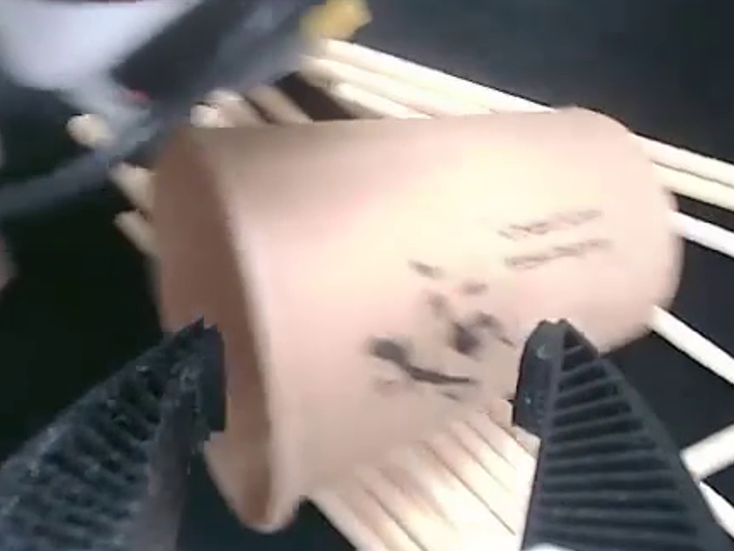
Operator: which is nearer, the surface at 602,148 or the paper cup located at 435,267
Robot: That's the paper cup located at 435,267.
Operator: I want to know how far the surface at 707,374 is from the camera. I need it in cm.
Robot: Around 21cm.
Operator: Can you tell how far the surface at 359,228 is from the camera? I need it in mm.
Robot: It's roughly 115mm from the lens.
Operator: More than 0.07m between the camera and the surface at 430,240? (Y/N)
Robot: Y.
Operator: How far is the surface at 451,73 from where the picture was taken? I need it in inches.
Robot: 8in.
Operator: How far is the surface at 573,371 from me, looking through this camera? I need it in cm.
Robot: Estimated at 11cm.
